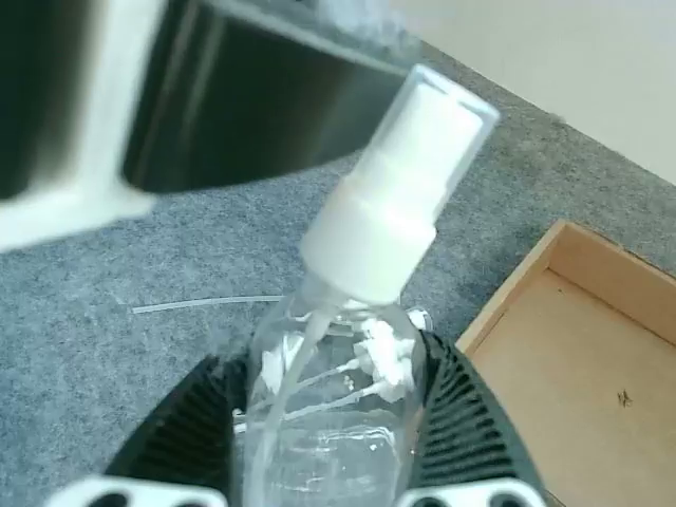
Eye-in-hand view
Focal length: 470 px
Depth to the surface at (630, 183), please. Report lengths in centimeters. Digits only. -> 38.8
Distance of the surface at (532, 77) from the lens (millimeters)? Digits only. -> 445
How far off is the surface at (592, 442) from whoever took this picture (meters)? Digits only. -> 0.242
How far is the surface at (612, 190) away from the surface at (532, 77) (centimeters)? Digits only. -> 13.7
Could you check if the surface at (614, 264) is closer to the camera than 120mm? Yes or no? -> No.
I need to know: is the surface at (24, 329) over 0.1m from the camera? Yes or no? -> Yes.
